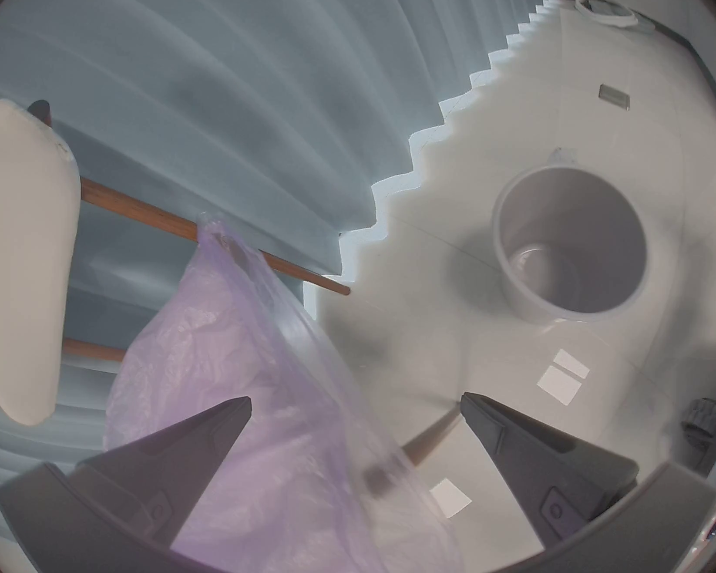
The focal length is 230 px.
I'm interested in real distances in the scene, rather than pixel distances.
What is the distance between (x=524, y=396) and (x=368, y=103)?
2.342ft

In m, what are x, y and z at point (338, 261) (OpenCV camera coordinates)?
(-0.056, -0.075, 0.660)

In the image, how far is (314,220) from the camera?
0.587 metres

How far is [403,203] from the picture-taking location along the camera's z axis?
0.660 metres

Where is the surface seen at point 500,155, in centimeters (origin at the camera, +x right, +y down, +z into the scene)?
(41.5, -38.0, 53.8)

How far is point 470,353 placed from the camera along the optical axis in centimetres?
45.6

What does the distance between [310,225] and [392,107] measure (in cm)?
39.3

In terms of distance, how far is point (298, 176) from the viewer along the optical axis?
1.522 ft

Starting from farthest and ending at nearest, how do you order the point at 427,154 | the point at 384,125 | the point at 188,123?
the point at 427,154 > the point at 384,125 > the point at 188,123

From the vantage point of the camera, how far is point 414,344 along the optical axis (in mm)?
530

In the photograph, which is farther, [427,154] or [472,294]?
[427,154]

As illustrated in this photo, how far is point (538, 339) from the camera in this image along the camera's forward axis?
388 mm

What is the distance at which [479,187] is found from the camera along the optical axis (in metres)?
0.548

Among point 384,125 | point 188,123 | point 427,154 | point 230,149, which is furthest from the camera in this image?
point 427,154

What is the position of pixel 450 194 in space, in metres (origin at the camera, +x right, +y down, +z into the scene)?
(0.261, -0.257, 0.585)

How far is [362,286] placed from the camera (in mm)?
655

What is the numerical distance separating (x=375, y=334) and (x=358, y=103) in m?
0.569

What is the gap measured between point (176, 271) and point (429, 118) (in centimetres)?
82.4

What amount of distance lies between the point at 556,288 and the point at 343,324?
53.8cm

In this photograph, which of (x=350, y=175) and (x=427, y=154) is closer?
(x=350, y=175)

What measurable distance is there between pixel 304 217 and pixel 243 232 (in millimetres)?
174

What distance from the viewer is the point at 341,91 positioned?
0.397 meters

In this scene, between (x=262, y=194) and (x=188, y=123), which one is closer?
(x=188, y=123)
